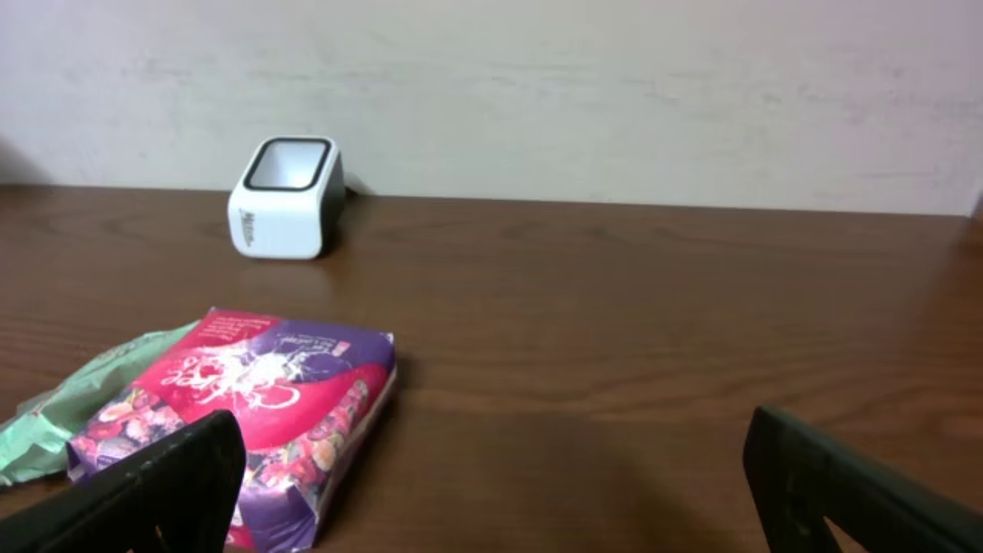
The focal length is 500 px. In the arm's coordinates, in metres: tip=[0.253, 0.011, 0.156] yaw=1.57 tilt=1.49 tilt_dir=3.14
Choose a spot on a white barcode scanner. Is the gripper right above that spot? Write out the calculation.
White barcode scanner: at (287, 194)
Where the gripper would land: below the picture
Gap right in the picture ≈ -0.183 m
Gap up in the picture ≈ 0.365 m
Picture right, in the arm's axes = (cos(yaw), sin(yaw)) = (cos(1.57), sin(1.57)) = (0.001, 1.000)
Picture up, in the arm's axes = (-sin(yaw), cos(yaw)) = (-1.000, 0.001)
Move = gap right × picture right + gap up × picture up = -0.183 × (0.001, 1.000) + 0.365 × (-1.000, 0.001) = (-0.365, -0.183) m
New position = tip + move = (0.253, 0.011) + (-0.365, -0.183) = (-0.112, -0.172) m
Length of the move = √((-0.365)² + (-0.183)²) = 0.408 m
Lined up (within 0.02 m)? 0.408 ≥ 0.02, so no
